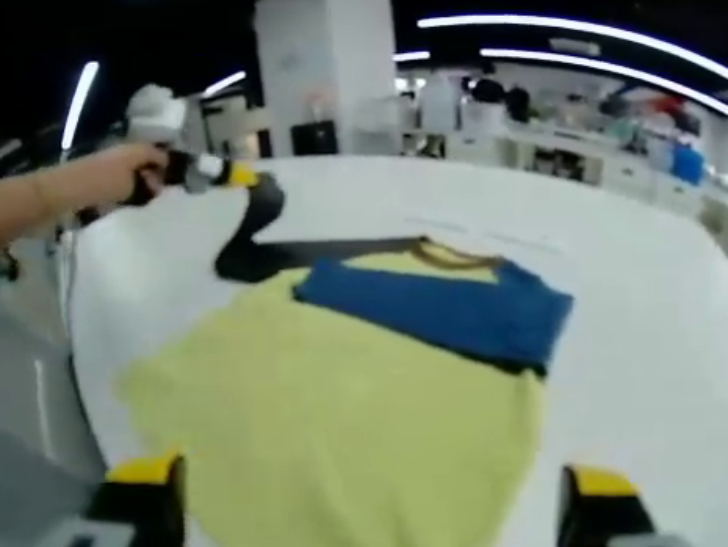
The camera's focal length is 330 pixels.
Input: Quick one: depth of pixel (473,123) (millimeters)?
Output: The camera is 2229 millimeters from pixel (473,123).
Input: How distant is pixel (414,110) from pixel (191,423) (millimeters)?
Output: 2896 millimeters or so.
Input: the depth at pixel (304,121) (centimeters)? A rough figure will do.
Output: I'd say 290 centimeters.
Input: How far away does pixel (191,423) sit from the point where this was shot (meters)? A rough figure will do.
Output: 0.23 meters.
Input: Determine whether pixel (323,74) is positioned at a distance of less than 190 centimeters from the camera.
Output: no
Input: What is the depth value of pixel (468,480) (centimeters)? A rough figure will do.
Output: About 17 centimeters from the camera.
